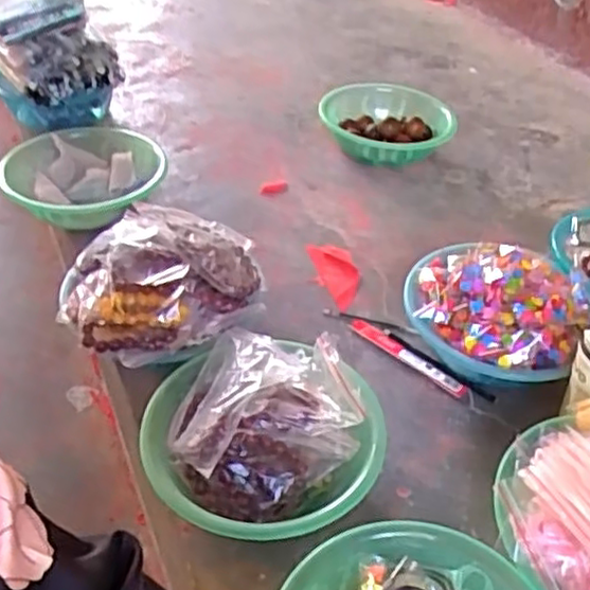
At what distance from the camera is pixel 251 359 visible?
76.4 centimetres

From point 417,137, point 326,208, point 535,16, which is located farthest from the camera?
point 535,16

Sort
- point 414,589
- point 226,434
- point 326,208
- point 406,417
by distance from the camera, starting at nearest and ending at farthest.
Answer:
point 414,589
point 226,434
point 406,417
point 326,208

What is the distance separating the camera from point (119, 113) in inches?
59.88

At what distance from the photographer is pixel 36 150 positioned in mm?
1196

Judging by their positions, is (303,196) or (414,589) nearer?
(414,589)

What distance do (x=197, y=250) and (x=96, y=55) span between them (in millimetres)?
688

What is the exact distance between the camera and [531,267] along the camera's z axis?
0.86 m

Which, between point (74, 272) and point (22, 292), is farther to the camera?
point (22, 292)

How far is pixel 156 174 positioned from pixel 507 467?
0.74 m

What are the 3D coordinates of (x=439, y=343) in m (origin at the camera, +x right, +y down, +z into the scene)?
(0.172, 0.058, 0.845)

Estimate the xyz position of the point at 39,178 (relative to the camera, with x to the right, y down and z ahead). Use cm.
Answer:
(-40.7, -18.6, 116.0)

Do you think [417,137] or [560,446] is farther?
[417,137]

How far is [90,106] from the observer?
1378 mm

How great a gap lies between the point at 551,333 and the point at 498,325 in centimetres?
6.4

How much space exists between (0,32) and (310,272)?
28.26 inches

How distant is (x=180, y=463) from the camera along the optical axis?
0.71 meters

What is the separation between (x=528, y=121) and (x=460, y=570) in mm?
1149

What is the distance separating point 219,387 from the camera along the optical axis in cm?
74.4

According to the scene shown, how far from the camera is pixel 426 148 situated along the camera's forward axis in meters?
1.26

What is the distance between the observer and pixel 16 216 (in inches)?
57.43

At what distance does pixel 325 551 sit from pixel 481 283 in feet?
1.24

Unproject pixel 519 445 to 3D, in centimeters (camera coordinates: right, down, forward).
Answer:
(22.5, 15.0, 70.3)
